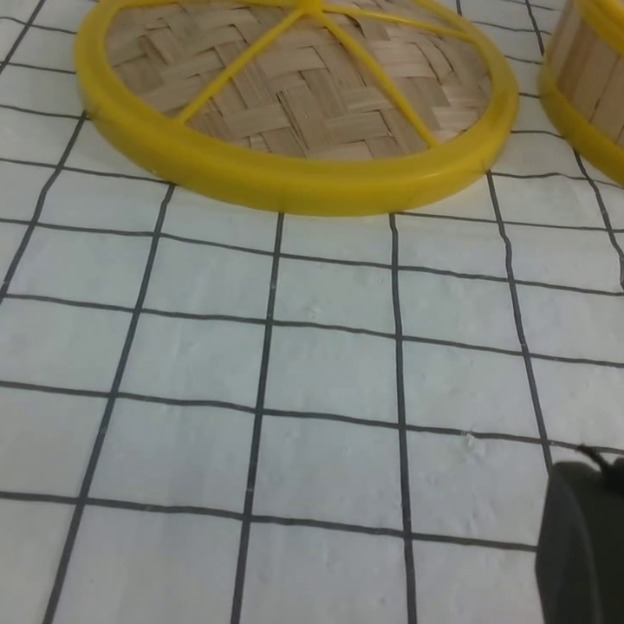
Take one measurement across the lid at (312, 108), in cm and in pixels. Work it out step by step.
Physical size: about 20.7 cm
Edge pixels: (86, 108), (517, 108)
Size in pixels = 517 - 86 = 431 px
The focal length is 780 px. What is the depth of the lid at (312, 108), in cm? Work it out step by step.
Distance = focal length * physical size / size in pixels = 780 * 20.7 / 431 = 37.5 cm
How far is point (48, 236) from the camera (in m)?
0.302
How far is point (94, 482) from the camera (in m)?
0.230
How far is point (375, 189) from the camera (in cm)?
32.7
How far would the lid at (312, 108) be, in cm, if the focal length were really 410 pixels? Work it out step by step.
Distance = focal length * physical size / size in pixels = 410 * 20.7 / 431 = 19.7 cm
